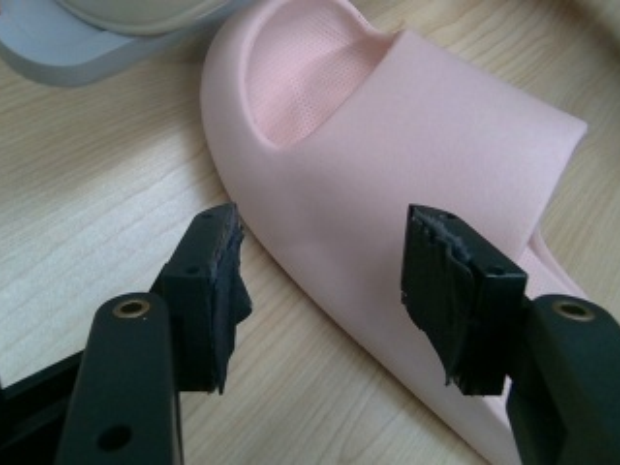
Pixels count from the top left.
Operator: Need to know how much deeper the spot at column 597, row 175 is than the spot at column 136, row 80.
Robot: 121 millimeters.
Operator: Need to know how much deeper the spot at column 190, row 204 is than the spot at column 444, row 221.
Robot: 69 millimeters.
Operator: Need to know how much deeper the spot at column 167, row 49 is than the spot at column 279, row 405.
Robot: 30 millimeters.
